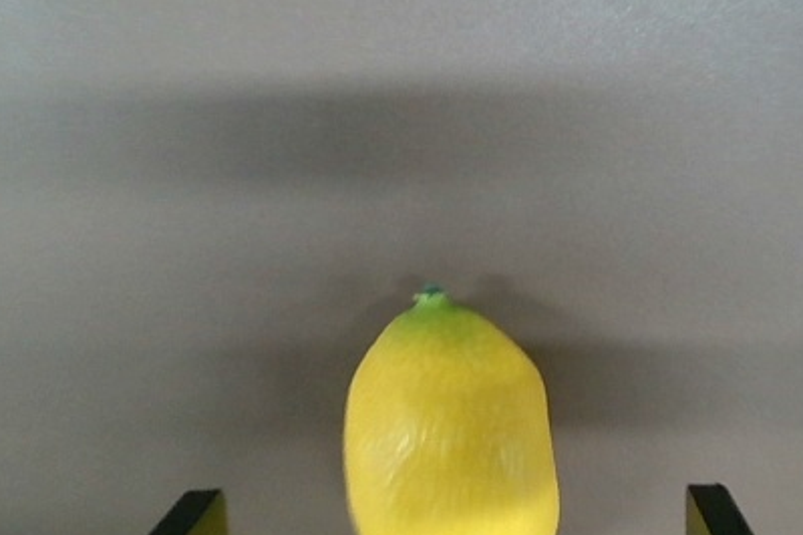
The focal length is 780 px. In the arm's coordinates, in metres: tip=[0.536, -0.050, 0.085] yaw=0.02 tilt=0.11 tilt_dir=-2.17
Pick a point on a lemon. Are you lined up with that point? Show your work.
Lemon: pixel (453, 451)
Going straight down, the gripper lands at: (475, 418)
Gap right in the image ~ -0.005 m
Gap up in the image ~ -0.007 m
Image right, in the arm's axes = (cos(yaw), sin(yaw)) = (cos(0.02), sin(0.02)) = (1.000, 0.020)
Image up, in the arm's axes = (-sin(yaw), cos(yaw)) = (-0.020, 1.000)
Move = gap right * image right + gap up * image up = -0.005 * (1.000, 0.020) + (-0.007) * (-0.020, 1.000) = (-0.005, -0.007) m
Goal = tip + move = (0.536, -0.050) + (-0.005, -0.007) = (0.531, -0.057) m
Distance to move = sqrt((-0.005)**2 + (-0.007)**2) = 0.009 m
Lined up (within 0.02 m)? 0.009 < 0.02, so yes
